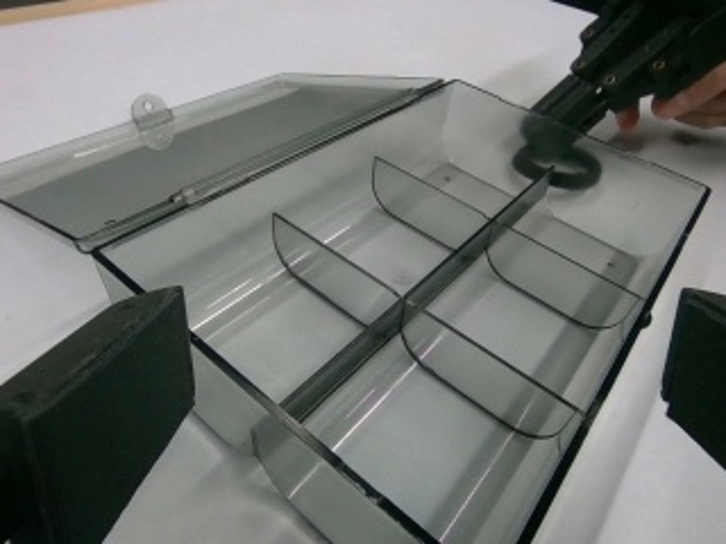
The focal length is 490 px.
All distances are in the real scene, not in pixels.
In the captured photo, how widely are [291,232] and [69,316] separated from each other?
81 mm

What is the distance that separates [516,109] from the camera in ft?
0.729

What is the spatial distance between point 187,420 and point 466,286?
0.375ft

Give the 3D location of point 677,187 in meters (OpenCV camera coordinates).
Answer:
(0.127, -0.034, 0.192)

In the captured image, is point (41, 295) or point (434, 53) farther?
point (434, 53)

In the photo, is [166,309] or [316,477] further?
[316,477]

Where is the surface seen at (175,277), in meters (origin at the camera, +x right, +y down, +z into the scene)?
(-0.061, 0.002, 0.163)

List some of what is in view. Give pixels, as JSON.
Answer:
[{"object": "ring", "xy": [561, 164]}]

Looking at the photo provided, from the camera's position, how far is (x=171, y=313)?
81mm

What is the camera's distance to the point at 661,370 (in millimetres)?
178

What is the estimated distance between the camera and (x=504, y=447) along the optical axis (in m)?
0.151

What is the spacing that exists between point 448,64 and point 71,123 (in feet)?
0.835

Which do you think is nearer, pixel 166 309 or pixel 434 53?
pixel 166 309

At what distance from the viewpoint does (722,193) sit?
0.276m

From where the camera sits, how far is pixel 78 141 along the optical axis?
9.78 inches

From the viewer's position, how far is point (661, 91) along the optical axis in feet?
0.804

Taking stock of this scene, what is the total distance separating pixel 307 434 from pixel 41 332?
0.389ft

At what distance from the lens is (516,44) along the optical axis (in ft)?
1.385
